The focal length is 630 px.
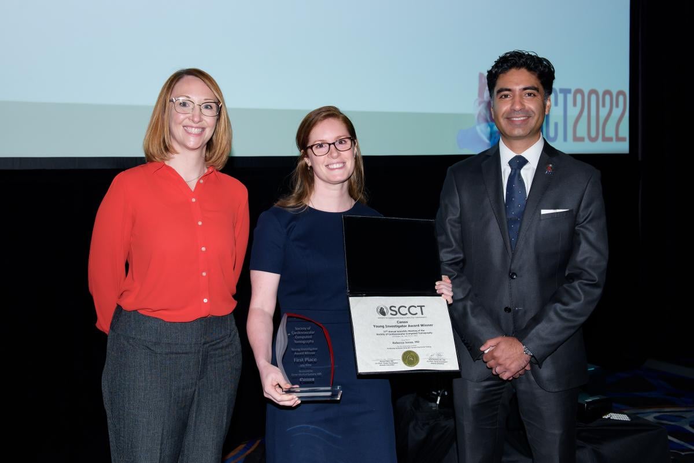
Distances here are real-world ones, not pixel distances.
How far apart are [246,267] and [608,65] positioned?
2.96m

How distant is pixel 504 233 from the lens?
2113 millimetres

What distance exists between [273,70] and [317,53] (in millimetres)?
278

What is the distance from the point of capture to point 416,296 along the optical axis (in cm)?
196

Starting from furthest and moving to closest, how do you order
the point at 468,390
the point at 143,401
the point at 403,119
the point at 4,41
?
the point at 403,119
the point at 4,41
the point at 468,390
the point at 143,401

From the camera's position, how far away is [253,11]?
3271 mm

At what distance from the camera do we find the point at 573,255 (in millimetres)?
2109

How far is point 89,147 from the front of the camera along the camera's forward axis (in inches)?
118

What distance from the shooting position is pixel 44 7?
2.76 meters

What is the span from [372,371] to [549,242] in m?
0.76

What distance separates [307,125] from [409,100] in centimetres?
183

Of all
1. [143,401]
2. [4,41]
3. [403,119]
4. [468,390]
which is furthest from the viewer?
[403,119]

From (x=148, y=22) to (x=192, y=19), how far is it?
22 cm

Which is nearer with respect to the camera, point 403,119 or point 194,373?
point 194,373

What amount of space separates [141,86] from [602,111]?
320 centimetres

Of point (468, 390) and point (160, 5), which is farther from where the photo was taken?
point (160, 5)

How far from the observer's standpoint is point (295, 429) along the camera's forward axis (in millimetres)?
1804

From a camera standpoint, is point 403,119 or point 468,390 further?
point 403,119

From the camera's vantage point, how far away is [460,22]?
12.7 ft

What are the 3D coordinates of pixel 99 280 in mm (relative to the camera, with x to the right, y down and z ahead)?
(-742, 147, 1901)

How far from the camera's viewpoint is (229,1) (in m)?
3.20

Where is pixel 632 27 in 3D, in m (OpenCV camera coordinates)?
(2.12, -1.51, 4.71)

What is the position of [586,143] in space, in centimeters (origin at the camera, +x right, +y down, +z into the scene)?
(167, -61, 441)
